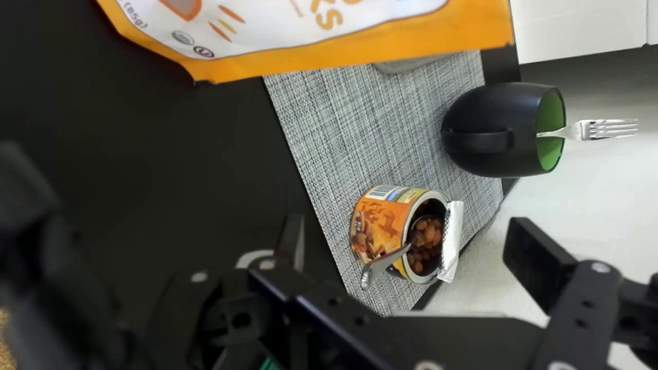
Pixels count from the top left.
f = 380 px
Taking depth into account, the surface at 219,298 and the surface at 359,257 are 25.7 cm apart.
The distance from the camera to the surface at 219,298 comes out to 10.3 cm.
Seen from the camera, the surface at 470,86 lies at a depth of 47.4 cm.
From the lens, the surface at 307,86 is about 30.0 cm away.
